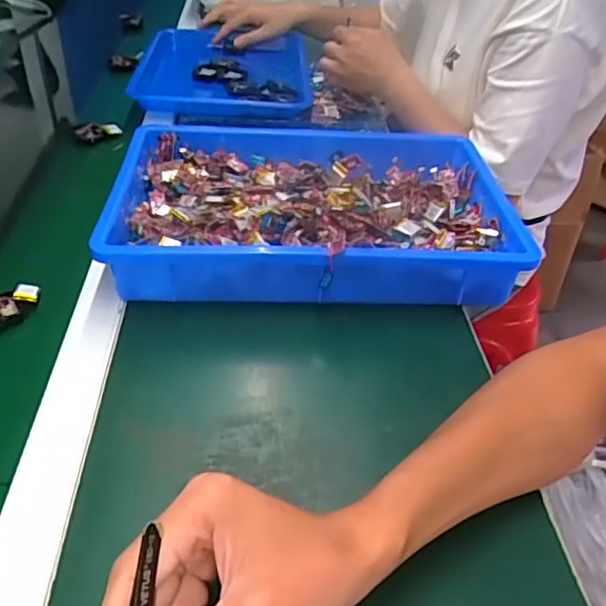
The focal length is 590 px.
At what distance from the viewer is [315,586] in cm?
26.5

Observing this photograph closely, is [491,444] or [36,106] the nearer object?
[491,444]

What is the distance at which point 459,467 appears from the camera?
337mm

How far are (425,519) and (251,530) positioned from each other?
0.097 metres

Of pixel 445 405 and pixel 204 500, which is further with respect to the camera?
pixel 445 405

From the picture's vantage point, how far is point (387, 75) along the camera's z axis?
2.655ft

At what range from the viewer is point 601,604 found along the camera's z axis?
62.5cm

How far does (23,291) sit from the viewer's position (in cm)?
50.6

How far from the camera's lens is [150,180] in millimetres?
616

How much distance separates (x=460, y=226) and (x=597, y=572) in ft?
1.336

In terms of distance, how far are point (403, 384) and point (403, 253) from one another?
10.6 cm

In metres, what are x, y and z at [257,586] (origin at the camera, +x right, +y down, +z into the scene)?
(-0.019, 0.121, 0.253)

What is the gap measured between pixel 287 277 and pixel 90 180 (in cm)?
40.3

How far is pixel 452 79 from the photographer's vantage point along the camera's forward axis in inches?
31.74

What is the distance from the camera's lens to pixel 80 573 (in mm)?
353

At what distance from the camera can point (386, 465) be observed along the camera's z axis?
0.405 meters

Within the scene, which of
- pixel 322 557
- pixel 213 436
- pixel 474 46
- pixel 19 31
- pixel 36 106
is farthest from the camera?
pixel 36 106

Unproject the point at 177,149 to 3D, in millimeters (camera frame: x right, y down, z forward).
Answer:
(-136, -167, 647)

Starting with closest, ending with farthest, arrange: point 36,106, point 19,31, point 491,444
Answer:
point 491,444, point 19,31, point 36,106

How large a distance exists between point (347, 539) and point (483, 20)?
689 mm

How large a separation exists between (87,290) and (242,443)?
0.205 m

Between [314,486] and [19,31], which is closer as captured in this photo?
[314,486]

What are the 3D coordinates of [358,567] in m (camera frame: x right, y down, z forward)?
(0.026, 0.124, 0.280)
